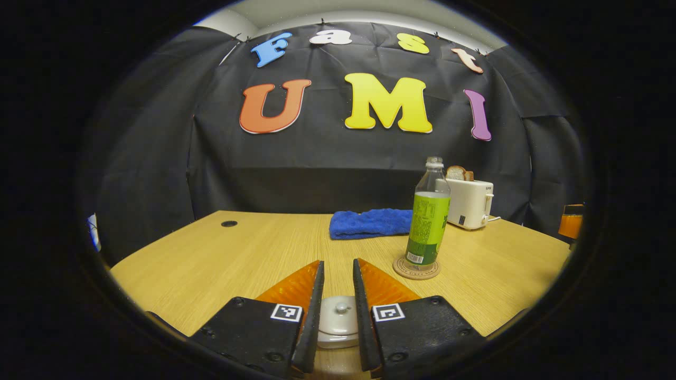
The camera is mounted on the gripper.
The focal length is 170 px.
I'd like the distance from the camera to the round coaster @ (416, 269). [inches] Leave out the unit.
9.2
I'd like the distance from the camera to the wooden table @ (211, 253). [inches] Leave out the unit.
9.9
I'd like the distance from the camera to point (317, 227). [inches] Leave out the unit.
18.2
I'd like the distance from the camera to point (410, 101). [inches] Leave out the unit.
21.2
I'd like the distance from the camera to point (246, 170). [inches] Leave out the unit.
22.5
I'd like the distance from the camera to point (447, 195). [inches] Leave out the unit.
8.2
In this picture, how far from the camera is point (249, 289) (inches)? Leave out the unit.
7.1
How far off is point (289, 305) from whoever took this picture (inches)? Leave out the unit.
2.5
